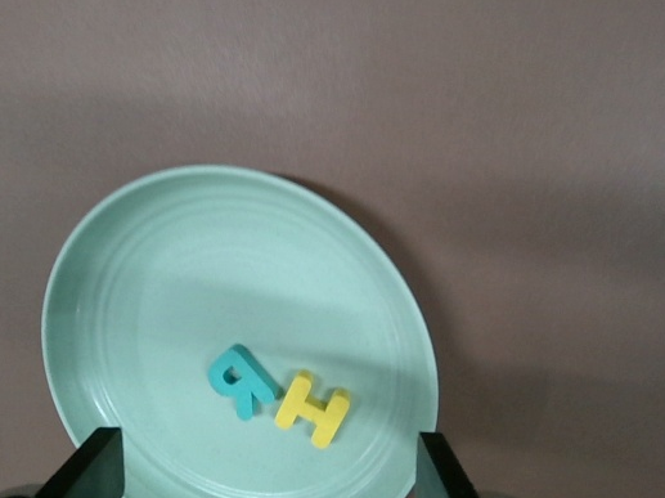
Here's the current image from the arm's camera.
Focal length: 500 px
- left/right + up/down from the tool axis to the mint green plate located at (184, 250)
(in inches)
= left by 1.9 / up by 2.5
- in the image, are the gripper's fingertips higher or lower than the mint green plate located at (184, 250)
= lower
